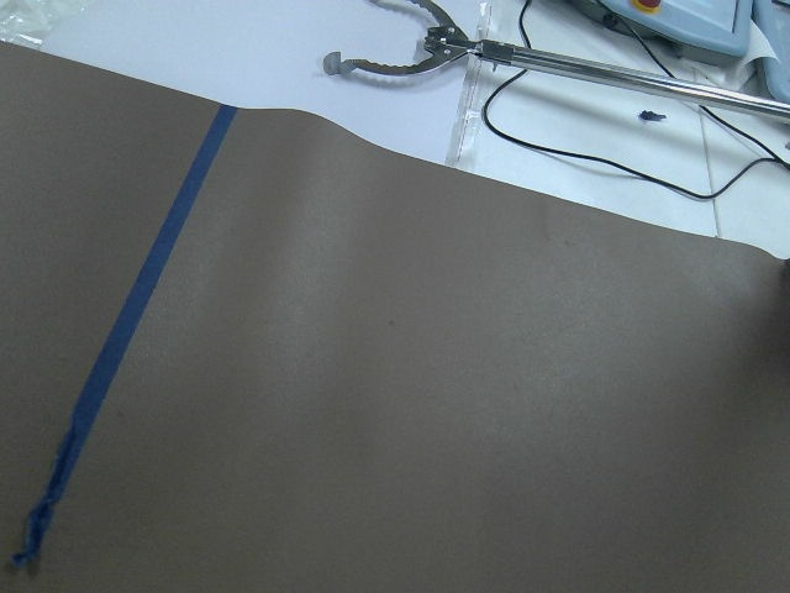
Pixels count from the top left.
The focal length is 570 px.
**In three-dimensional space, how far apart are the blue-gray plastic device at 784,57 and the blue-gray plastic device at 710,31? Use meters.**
The blue-gray plastic device at 784,57 and the blue-gray plastic device at 710,31 sit about 0.099 metres from each other.

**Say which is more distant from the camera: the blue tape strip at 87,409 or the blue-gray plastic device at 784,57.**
Of the blue tape strip at 87,409 and the blue-gray plastic device at 784,57, the one sitting further away is the blue-gray plastic device.

